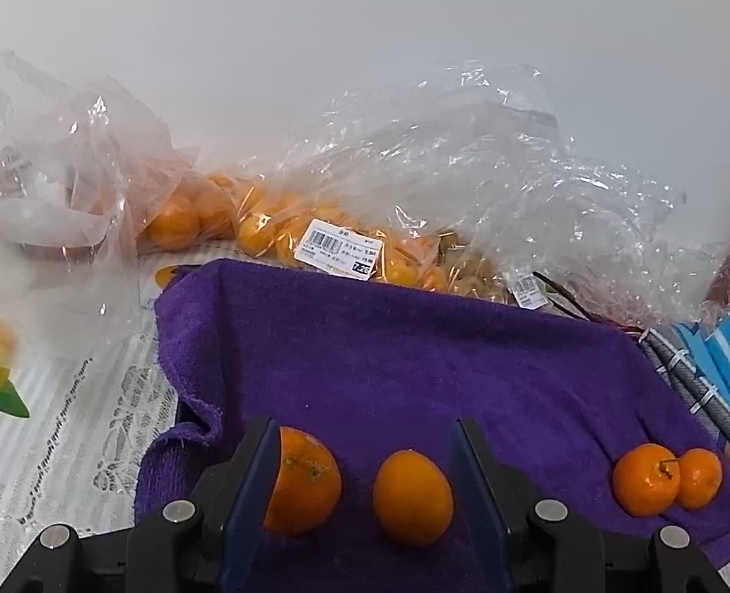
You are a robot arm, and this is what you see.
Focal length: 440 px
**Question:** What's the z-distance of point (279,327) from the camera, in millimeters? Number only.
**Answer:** 235

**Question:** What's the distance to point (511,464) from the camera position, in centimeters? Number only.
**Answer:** 21.0

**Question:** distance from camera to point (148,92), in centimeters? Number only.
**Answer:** 32.7

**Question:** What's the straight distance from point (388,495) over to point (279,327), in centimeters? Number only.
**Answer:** 11.6

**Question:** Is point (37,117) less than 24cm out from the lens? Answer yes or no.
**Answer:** yes

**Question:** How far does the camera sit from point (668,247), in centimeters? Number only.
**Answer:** 49.3

